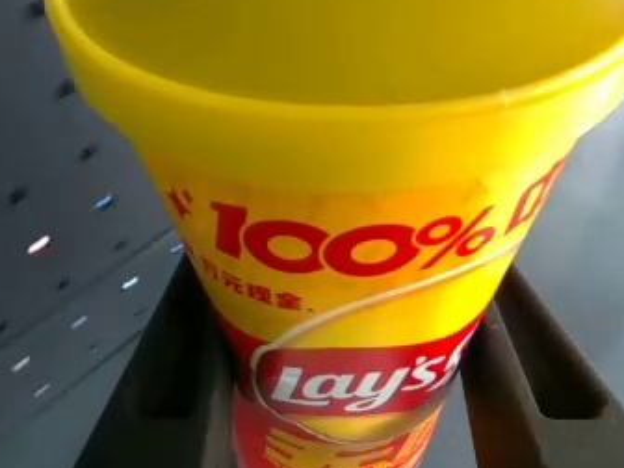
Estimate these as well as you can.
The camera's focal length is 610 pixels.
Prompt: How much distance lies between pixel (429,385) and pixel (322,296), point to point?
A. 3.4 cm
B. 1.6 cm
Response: A

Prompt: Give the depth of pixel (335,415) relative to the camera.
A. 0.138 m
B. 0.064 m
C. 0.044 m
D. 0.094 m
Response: D

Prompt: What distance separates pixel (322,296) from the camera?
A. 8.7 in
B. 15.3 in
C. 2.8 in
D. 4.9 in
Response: C

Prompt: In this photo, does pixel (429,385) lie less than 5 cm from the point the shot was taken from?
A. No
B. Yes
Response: A

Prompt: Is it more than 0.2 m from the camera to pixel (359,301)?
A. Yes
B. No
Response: B

